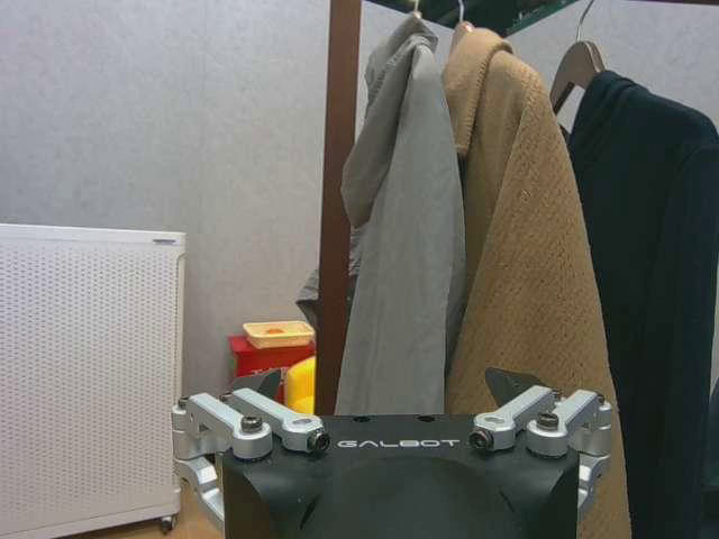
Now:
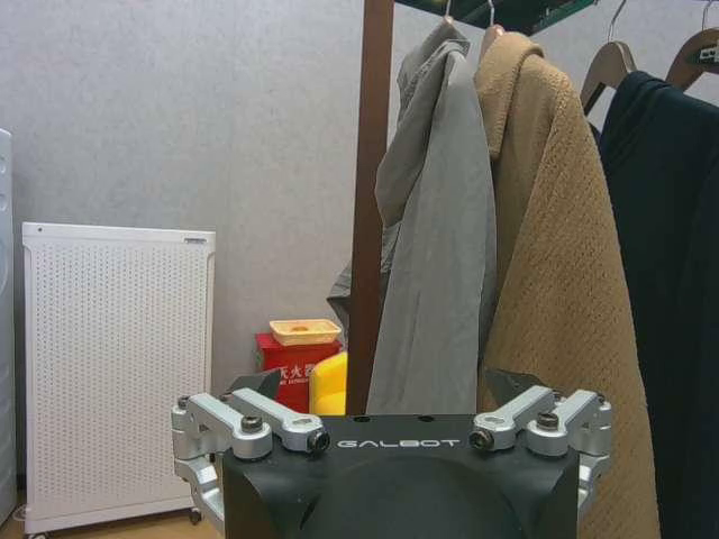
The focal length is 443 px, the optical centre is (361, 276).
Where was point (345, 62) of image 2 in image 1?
[319, 61]
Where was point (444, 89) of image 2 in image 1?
[410, 83]
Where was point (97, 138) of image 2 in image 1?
[60, 135]
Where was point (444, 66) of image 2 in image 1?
[411, 61]
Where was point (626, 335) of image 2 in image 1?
[596, 337]
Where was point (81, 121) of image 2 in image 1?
[42, 117]
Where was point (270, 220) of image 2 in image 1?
[243, 221]
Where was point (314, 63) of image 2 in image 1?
[287, 61]
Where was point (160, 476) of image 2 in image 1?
[128, 486]
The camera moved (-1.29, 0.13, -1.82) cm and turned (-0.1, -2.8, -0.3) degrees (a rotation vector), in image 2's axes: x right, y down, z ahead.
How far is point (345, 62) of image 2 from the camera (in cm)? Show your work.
Match in image 1: (319, 61)
Lens distortion: small
Without the rotation = (319, 61) rotated by (0.1, 2.8, 0.3) degrees = (342, 61)
Shift in x = 342 - 345 = -3 px, too small to triangulate
Estimated depth ≈ 203.6 cm
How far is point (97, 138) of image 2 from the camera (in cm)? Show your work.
Match in image 1: (60, 135)
Lens distortion: small
Without the rotation = (60, 135) rotated by (0.1, 2.8, 0.3) degrees = (91, 137)
Shift in x = 91 - 97 = -6 px, too small to triangulate
Estimated depth ≈ 169.2 cm
